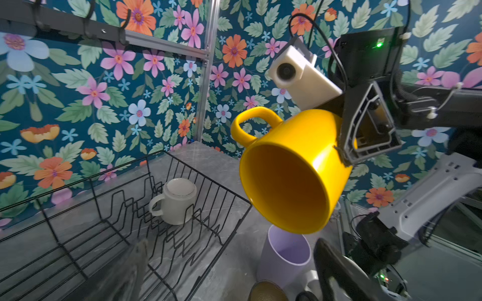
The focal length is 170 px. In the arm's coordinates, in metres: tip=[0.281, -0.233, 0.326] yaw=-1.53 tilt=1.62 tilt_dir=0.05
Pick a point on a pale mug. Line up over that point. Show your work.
Pale mug: at (177, 201)
Spot straight below the gripper: below the image
Error right in the image ≈ -0.091 m
Error up in the image ≈ 0.262 m
Image right, in the arm's axes = (cos(yaw), sin(yaw)) = (cos(-1.53), sin(-1.53)) = (0.041, -0.999)
Image up, in the arm's axes = (-sin(yaw), cos(yaw)) = (0.999, 0.041)
Move = error right · image right + error up · image up = -0.091 · (0.041, -0.999) + 0.262 · (0.999, 0.041) = (0.258, 0.102) m
Goal = tip + move = (0.281, -0.233) + (0.258, 0.102) = (0.539, -0.131) m
Length of the move = √(0.258² + 0.102²) = 0.277 m
Lined up to begin with (within 0.02 m)? 0.277 ≥ 0.02, so no
